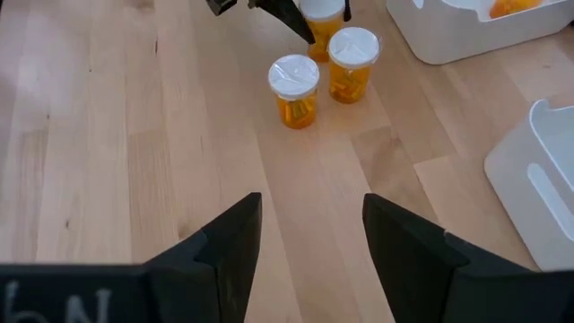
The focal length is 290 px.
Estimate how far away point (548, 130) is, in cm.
25.5
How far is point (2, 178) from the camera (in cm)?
30.8
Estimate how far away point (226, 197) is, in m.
0.281
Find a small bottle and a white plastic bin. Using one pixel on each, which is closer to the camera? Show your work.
Small bottle: at (293, 71), depth ≈ 25.5 cm
White plastic bin: at (529, 164), depth ≈ 21.4 cm
Comparison: 21.4 < 25.5
Closer to the camera: white plastic bin
